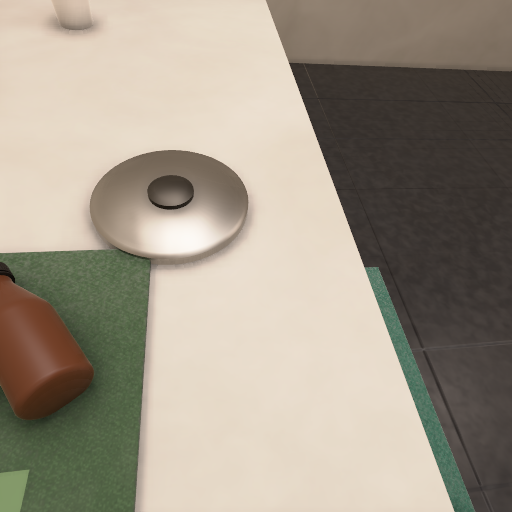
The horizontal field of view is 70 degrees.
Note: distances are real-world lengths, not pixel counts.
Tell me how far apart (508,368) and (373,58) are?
2.149 m

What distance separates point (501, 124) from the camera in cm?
221.0

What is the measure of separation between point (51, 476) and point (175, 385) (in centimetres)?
10.2

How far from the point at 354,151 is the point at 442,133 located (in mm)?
605

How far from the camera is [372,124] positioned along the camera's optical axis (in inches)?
81.71

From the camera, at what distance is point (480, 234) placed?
5.269ft

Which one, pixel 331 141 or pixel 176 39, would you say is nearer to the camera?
pixel 176 39

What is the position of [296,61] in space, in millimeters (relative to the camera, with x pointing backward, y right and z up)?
(-2451, 272, 1307)

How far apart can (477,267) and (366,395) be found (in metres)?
1.423

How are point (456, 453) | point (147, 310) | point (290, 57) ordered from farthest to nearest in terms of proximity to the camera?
1. point (290, 57)
2. point (456, 453)
3. point (147, 310)

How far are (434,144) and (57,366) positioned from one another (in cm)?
219.4

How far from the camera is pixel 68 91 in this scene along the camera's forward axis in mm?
562

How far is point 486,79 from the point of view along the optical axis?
8.451 ft

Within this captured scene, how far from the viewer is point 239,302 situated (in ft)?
1.185

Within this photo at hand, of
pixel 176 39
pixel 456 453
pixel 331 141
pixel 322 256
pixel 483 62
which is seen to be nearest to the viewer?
pixel 322 256

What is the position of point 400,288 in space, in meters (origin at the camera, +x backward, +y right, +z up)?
(-1.385, 0.549, -0.123)

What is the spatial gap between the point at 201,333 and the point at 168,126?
333mm

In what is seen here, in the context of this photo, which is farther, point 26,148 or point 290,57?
point 290,57

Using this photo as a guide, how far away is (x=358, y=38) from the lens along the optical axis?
2.382m

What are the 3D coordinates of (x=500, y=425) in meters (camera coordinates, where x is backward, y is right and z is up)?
(-1.105, 0.740, -0.513)

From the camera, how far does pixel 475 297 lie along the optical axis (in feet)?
4.566

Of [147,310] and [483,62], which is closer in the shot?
[147,310]

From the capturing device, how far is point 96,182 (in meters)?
0.446
